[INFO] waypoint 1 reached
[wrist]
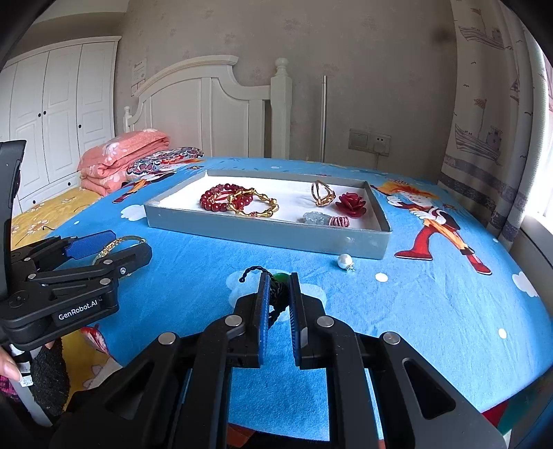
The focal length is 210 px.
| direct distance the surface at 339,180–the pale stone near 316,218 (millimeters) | 122 |
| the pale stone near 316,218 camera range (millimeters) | 247 |
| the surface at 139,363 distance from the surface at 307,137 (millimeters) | 952 |
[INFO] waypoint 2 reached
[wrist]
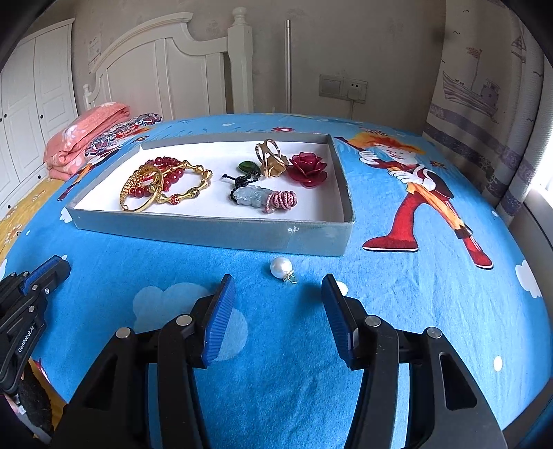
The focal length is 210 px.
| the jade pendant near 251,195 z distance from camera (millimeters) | 179 |
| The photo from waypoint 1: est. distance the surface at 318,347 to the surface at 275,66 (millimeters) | 1060 |
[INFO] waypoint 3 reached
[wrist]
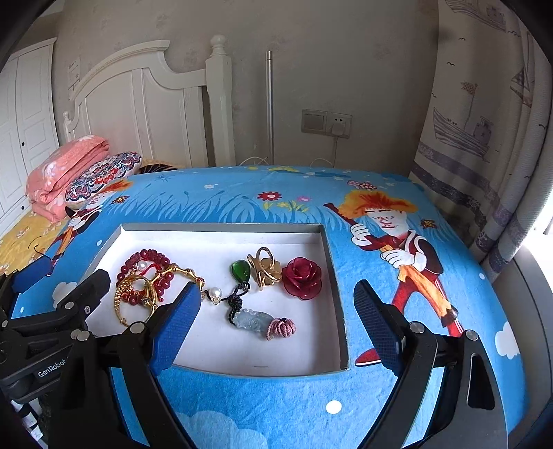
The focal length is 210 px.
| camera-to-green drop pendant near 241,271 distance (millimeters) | 226 |
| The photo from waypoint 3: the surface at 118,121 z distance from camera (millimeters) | 784 |
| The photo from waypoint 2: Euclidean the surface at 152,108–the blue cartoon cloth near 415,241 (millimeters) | 1248 |
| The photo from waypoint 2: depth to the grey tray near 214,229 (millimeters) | 138 |
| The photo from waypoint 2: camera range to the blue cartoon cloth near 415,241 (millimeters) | 155 |
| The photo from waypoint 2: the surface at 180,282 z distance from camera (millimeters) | 131 |
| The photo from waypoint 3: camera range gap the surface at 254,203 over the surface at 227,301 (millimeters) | 148 |
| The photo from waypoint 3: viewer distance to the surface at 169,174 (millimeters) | 441 |
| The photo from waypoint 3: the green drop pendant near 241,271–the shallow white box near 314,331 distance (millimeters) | 100 |
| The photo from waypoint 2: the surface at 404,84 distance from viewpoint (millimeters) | 524 |
